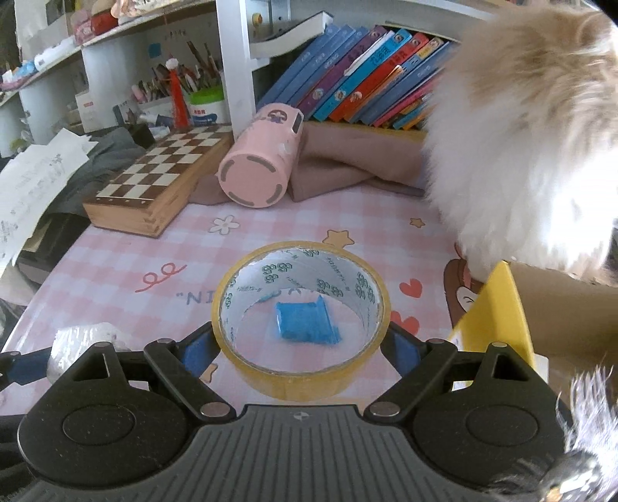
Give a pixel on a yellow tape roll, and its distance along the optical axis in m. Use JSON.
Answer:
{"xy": [301, 321], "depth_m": 0.233}

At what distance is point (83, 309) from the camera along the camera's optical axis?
0.261 metres

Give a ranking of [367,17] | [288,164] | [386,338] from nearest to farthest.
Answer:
[386,338], [288,164], [367,17]

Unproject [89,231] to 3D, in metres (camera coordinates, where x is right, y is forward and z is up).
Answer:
(-0.327, 0.360, 0.041)

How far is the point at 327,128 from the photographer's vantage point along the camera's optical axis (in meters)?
0.417

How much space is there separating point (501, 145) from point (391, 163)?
0.233 metres

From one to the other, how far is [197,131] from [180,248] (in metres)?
0.276

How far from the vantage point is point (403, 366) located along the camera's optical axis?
0.099m

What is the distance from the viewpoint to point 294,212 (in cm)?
36.3

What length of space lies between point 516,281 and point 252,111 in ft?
1.425

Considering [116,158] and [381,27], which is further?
[116,158]

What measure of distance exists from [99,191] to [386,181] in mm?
431

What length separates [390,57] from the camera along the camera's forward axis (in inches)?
14.88

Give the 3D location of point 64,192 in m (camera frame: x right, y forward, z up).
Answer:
(-0.386, 0.347, 0.107)

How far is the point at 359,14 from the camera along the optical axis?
43.7 cm

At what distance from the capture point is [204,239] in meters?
0.334

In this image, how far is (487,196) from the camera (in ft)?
0.573

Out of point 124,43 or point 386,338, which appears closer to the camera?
point 386,338
